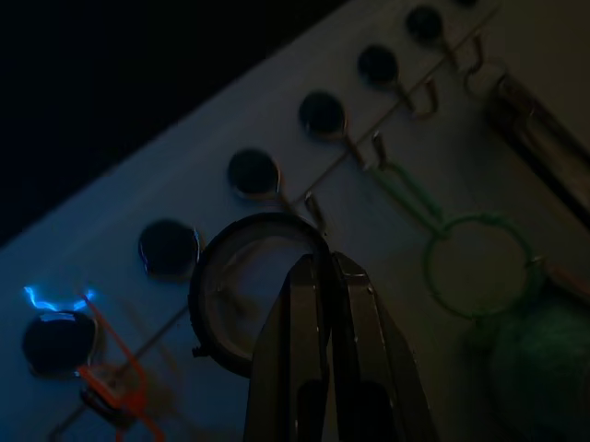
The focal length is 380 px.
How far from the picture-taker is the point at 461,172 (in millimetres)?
176

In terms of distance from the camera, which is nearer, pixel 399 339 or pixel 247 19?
pixel 399 339

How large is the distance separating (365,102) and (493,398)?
0.14 m

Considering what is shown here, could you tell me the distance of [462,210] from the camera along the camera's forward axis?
16.9 centimetres

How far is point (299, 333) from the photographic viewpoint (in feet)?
0.25

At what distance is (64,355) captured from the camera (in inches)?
4.48

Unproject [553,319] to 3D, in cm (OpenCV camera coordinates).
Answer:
(9.1, 3.6, 13.4)

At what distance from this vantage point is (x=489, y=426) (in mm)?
142

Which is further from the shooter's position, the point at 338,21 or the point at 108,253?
the point at 338,21

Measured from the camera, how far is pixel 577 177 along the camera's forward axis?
0.20m

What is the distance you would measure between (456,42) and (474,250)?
0.12 meters

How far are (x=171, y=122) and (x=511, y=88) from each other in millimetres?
172

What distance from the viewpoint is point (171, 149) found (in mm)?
147

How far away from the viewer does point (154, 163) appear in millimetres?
143

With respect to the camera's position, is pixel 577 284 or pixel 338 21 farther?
pixel 338 21

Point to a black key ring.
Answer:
(253,290)

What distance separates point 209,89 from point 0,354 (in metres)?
0.12

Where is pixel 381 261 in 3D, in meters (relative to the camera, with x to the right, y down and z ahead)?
(0.033, 0.017, 0.150)

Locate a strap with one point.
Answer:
(475, 267)
